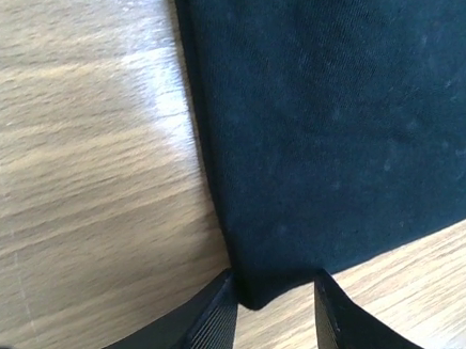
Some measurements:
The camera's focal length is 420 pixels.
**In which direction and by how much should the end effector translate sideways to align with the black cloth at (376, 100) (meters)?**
Right: 0.036 m

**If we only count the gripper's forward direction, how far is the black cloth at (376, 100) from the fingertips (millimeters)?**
Around 41 mm

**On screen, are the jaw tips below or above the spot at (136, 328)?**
Above

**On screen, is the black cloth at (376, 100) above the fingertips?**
Yes

